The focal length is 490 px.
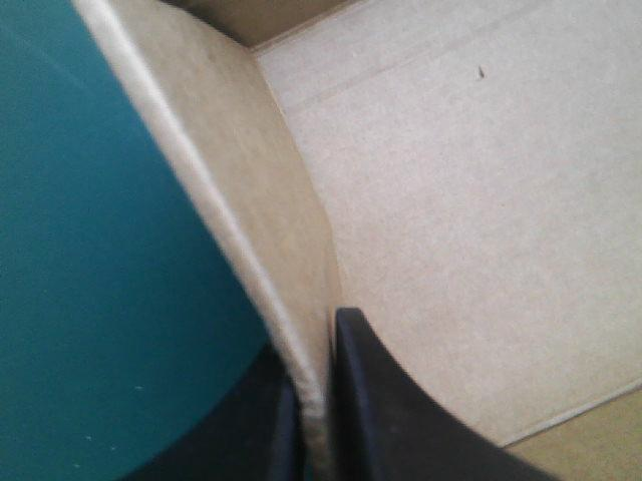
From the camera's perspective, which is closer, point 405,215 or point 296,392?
point 296,392

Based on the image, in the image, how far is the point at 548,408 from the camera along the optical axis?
216mm

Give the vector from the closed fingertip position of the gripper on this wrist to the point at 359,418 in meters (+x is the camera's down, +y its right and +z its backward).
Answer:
(-0.001, 0.005, 0.046)

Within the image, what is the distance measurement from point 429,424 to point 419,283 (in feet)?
0.44

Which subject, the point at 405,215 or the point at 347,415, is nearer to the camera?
the point at 347,415

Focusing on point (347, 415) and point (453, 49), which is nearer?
point (347, 415)

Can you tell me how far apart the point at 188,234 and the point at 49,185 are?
0.171ft

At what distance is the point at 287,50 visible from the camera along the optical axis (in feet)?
0.60

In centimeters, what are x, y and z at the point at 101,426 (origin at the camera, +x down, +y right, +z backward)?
(8.3, -8.5, -19.8)

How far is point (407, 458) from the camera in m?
0.06

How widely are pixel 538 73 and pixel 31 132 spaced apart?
7.32 inches

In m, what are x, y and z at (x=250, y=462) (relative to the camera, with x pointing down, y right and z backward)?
(0.031, -0.008, -0.062)

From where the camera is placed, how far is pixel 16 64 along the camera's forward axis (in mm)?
175

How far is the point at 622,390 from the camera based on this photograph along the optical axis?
0.21 metres

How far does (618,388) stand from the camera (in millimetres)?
214

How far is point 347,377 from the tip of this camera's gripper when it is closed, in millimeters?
30

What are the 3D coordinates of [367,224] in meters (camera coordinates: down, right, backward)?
(0.004, 0.020, -0.197)

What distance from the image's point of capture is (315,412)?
84 mm

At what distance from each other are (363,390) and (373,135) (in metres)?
0.12

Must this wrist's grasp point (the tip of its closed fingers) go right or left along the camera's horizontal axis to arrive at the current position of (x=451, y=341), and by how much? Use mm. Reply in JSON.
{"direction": "right", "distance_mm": 54}

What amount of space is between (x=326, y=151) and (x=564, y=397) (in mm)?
147

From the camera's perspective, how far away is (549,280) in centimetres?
20.6

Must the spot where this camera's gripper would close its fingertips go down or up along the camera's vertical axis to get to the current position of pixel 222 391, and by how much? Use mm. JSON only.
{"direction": "down", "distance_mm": 38}

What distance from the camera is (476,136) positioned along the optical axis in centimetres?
19.2
